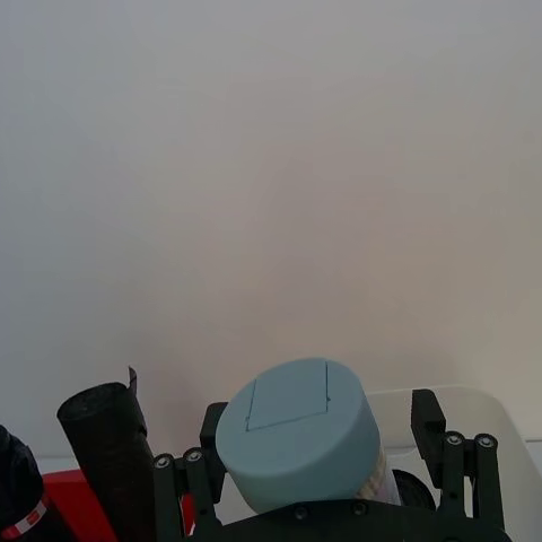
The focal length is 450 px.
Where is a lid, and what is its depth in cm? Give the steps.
Location: (303, 435)
Endpoints: (226, 469), (376, 423)
Apparent size = sqrt((376 - 226)**2 + (469 - 423)**2) = 157 px
Physical size ~ 4.5 cm
Distance = focal length * physical size / apparent size = 450 * 4.5 / 157 = 12.9 cm
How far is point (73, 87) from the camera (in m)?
0.335
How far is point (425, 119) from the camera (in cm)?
30.9
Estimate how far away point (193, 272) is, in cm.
38.5
